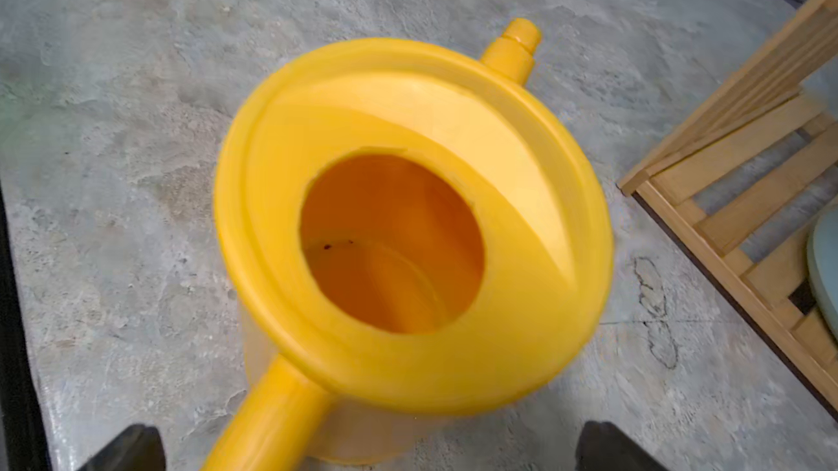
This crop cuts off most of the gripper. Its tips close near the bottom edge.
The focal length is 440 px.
### What lateral and vertical jog brings the TCP onto the line toward the yellow watering can @ (387, 336)?
Options: right: 0.004 metres and up: 0.028 metres | right: 0.004 metres and down: 0.028 metres
right: 0.004 metres and up: 0.028 metres

### What's the camera depth reading for the yellow watering can @ (387, 336)?
Options: 0.165 metres | 0.084 metres
0.084 metres

